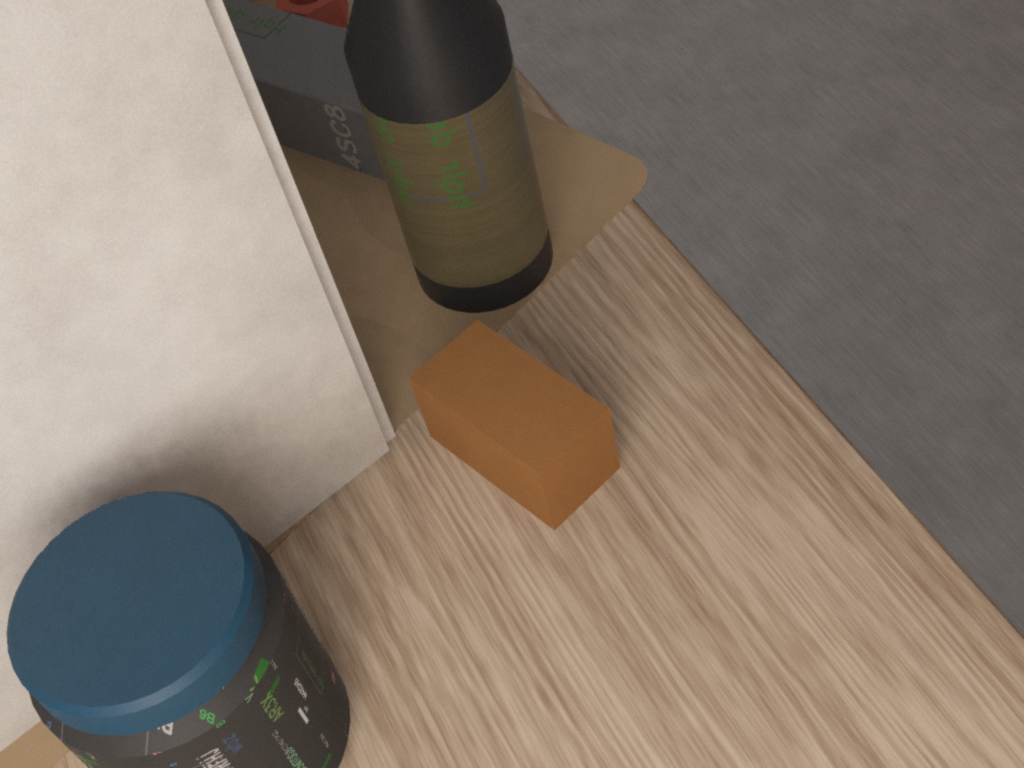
the jar z distance from camera (centimetres): 35.1
object length the block near [517, 423] (centimetres): 7.4
